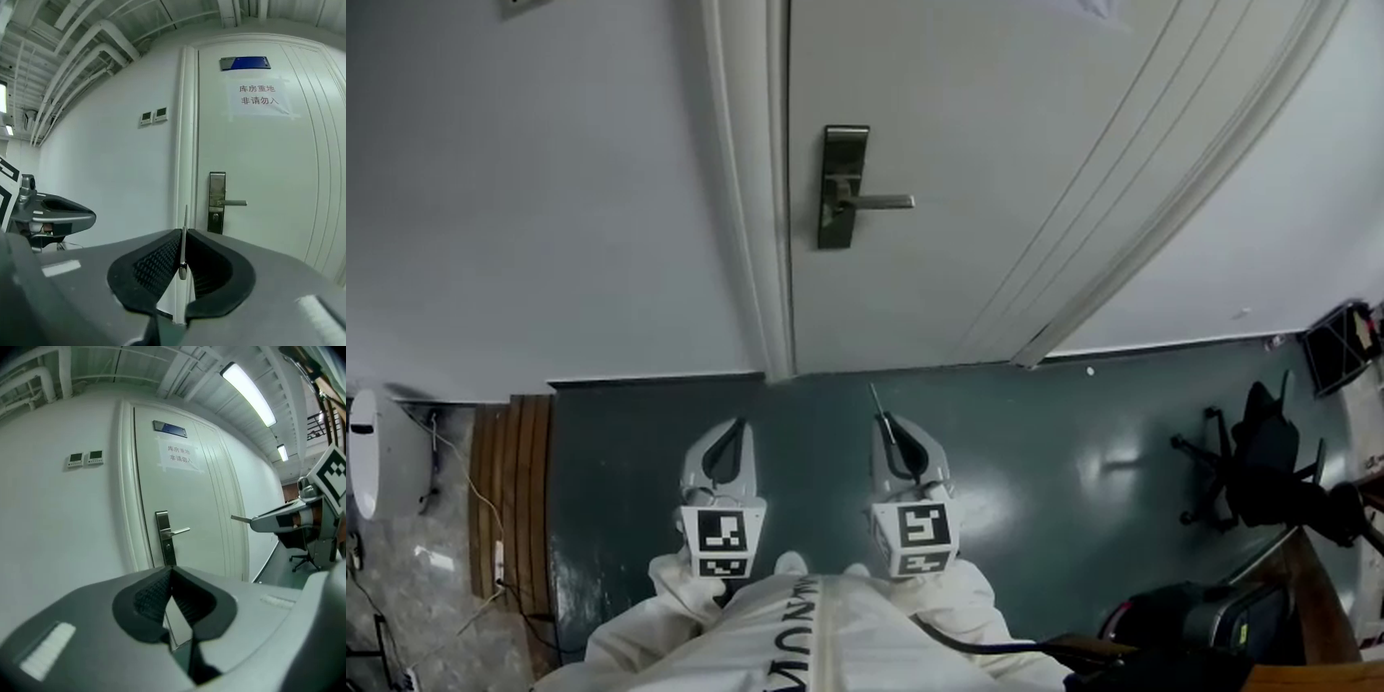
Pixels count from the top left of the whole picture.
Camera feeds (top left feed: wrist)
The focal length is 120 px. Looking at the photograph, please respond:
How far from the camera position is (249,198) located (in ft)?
1.348

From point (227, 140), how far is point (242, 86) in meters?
0.305

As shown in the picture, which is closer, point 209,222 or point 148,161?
point 209,222

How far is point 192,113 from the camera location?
555 millimetres

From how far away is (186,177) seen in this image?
0.540 metres

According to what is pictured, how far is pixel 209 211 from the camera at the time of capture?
475 millimetres

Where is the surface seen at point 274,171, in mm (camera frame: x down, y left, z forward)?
(-9, -404, 374)

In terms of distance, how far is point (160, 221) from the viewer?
1.964 feet

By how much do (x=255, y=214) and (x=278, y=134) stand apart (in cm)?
35.9

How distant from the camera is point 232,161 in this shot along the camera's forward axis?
0.456m

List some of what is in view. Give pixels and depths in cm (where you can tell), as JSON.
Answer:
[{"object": "paper sign", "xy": [257, 97], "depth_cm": 41.3}, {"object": "door", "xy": [281, 175], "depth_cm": 35.9}, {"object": "blue plate", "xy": [245, 63]}]

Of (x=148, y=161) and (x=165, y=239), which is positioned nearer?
(x=165, y=239)

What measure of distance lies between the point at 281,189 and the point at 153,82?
0.987 meters

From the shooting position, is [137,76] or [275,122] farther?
[137,76]

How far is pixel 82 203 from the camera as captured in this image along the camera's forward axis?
1020 mm

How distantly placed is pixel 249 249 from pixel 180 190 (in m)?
0.482

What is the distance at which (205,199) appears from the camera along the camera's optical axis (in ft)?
1.629

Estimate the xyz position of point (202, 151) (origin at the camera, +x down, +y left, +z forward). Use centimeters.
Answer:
(-10.1, -13.4, 52.1)
